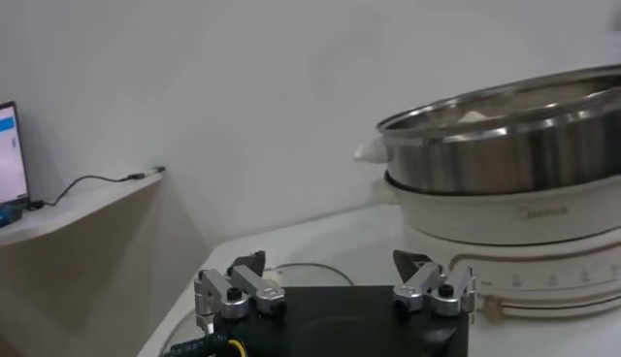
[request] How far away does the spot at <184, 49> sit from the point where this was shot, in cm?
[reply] 70.4 cm from the camera.
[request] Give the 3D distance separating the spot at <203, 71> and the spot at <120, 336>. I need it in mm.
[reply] Around 775 mm.
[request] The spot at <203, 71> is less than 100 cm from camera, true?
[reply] yes
